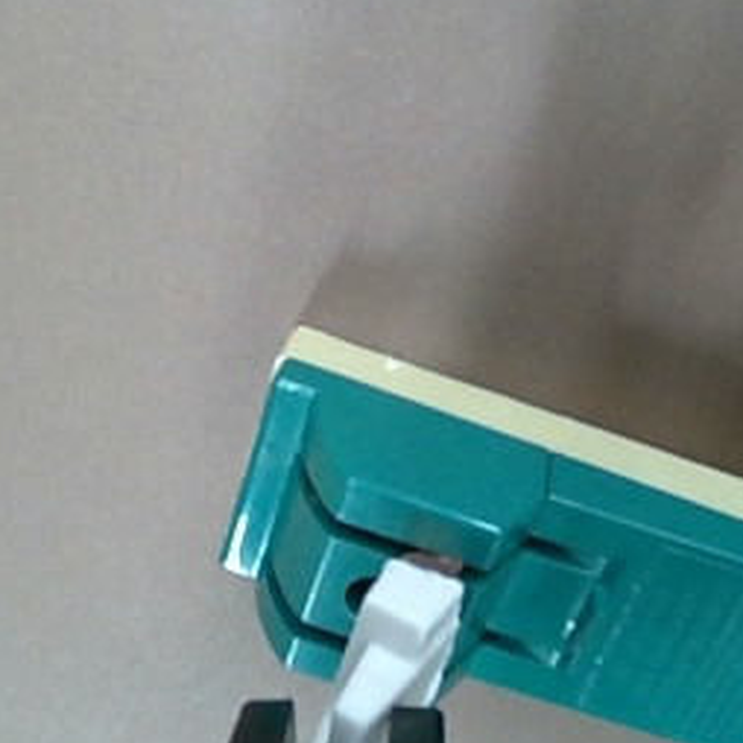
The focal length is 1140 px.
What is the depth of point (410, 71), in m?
0.198
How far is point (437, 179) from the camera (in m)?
0.205
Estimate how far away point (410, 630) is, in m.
0.162
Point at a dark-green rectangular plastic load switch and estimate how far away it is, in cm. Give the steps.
Position in the image: (639, 595)
Endpoints: (519, 690), (604, 434)
Span in the image = sqrt((604 - 519)**2 + (690 - 434)**2) = 270 px
True span ~ 4.9 cm
Depth = focal length * true span / span in the image = 1140 * 4.9 / 270 = 20.7 cm
